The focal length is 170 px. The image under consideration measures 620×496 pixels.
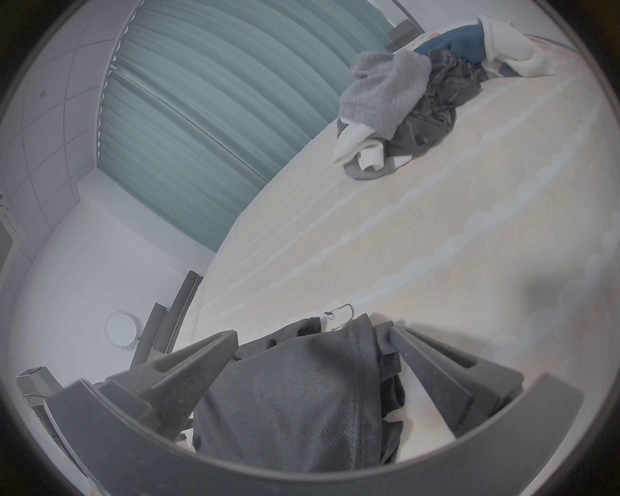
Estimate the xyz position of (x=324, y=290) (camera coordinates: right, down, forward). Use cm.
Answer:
(1.6, 4.4, 17.6)

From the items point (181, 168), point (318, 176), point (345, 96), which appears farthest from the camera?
point (181, 168)

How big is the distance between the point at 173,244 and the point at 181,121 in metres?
1.666

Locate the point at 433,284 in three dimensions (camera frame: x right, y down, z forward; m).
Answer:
(0.086, 0.025, 0.098)

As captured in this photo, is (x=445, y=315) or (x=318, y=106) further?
(x=318, y=106)

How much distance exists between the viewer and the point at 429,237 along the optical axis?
11.8 centimetres

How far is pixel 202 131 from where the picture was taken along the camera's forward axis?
118.8 centimetres

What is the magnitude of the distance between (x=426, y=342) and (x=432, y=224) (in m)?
0.099

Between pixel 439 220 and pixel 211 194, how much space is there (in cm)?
210.5

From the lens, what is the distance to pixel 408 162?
183 mm

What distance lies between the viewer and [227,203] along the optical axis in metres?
1.792

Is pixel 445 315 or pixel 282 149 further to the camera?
pixel 282 149

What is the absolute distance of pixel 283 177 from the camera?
2.748 ft

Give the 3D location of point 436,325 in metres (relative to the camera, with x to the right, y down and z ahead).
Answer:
(0.079, 0.048, 0.084)

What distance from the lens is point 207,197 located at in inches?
68.37

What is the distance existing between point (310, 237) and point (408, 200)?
0.149 metres

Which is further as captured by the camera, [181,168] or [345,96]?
[181,168]

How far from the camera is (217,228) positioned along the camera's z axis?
6.880ft

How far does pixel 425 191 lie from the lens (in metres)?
0.142

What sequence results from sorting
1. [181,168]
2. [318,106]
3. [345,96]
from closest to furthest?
[345,96], [318,106], [181,168]

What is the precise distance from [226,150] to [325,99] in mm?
992

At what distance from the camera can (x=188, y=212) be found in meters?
1.892

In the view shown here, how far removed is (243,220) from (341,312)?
41.36 inches
